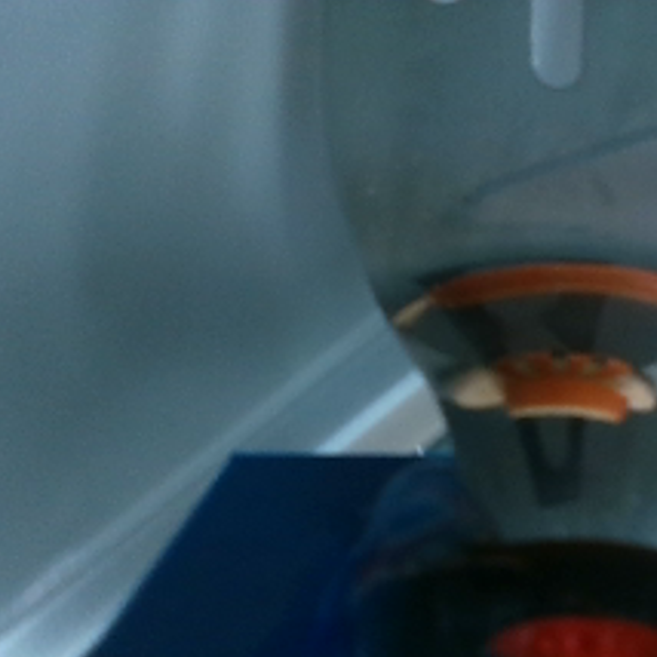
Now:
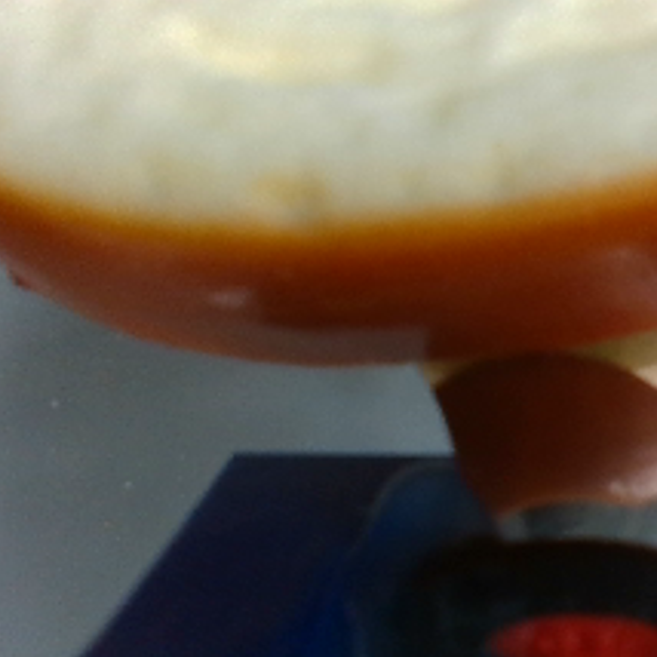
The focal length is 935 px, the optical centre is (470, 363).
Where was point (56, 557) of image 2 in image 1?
out of view
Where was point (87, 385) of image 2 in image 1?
out of view
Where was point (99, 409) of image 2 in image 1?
out of view
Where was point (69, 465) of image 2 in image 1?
out of view
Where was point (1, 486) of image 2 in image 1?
out of view
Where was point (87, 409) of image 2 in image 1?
out of view
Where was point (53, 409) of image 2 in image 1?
out of view
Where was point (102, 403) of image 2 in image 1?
out of view
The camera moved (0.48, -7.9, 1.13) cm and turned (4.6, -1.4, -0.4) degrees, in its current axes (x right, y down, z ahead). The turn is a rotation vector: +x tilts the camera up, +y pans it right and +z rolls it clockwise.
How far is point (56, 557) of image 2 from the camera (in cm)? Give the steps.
In image 1: out of view, so can't triangulate
Estimated depth ≈ 11.5 cm
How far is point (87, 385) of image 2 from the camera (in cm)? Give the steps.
In image 1: out of view, so can't triangulate
Estimated depth ≈ 11.7 cm
